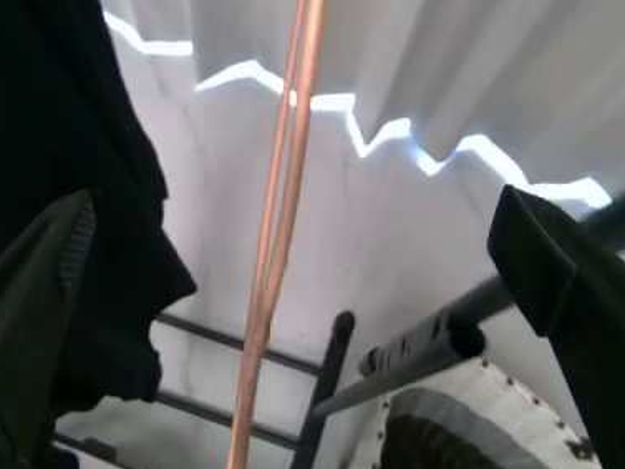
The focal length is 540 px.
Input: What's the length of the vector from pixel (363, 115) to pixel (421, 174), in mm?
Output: 193 millimeters
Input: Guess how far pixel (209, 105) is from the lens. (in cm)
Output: 127.4 centimeters
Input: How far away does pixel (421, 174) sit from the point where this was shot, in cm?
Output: 126.5 centimeters
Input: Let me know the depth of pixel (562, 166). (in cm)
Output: 125.0 centimeters
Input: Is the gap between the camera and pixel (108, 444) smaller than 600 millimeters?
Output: No
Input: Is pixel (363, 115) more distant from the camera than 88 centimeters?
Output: Yes
